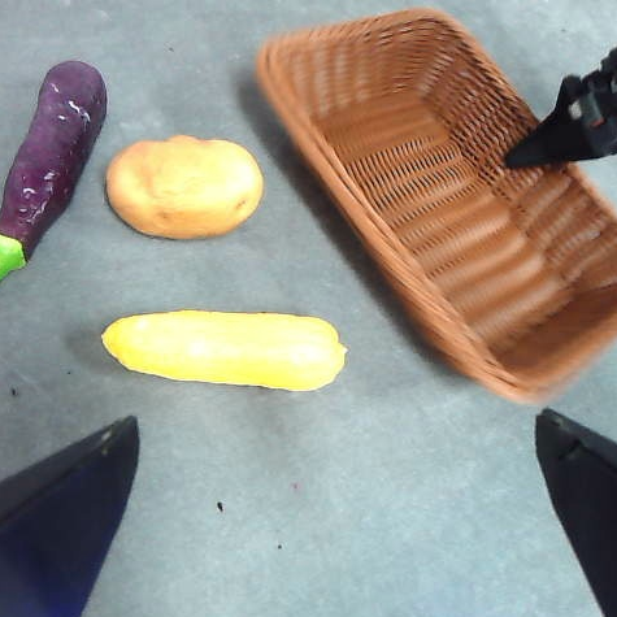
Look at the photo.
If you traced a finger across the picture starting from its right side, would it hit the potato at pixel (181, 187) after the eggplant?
no
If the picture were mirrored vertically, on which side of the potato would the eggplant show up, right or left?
left
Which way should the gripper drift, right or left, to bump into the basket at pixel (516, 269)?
right
